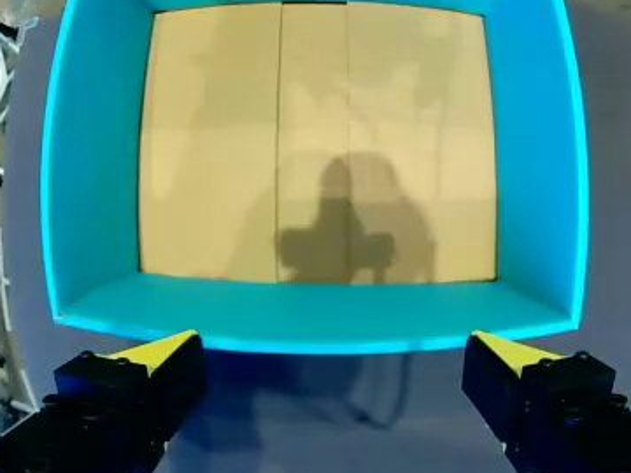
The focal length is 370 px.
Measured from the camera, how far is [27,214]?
1.180ft

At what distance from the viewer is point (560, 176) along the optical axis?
8.49 inches

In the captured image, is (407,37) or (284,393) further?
(284,393)

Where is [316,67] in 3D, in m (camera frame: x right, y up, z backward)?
(0.000, 0.158, -0.323)

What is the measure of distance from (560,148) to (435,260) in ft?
0.52

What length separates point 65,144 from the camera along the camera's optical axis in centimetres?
22.7

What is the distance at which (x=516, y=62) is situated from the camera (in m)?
0.26

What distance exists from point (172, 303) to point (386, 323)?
159 mm

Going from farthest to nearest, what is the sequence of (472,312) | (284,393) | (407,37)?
(284,393) > (407,37) > (472,312)

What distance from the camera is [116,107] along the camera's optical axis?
291mm

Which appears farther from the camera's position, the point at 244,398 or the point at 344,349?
the point at 244,398

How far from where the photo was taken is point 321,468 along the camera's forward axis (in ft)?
1.22

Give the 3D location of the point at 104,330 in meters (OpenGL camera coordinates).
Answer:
(-0.144, -0.067, -0.220)

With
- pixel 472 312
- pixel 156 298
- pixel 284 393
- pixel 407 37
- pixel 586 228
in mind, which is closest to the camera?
pixel 586 228

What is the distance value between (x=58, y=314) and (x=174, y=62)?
26.2cm

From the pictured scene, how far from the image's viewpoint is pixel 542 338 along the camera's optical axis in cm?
34.5

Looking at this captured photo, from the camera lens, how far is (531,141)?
0.25 meters

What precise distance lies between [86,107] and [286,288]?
0.765ft

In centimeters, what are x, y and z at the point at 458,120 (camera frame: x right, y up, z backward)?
(13.6, 10.9, -32.3)

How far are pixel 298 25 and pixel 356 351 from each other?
0.970ft

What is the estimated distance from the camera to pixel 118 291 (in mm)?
283

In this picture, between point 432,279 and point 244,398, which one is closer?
point 432,279

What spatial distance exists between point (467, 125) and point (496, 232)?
0.356 ft
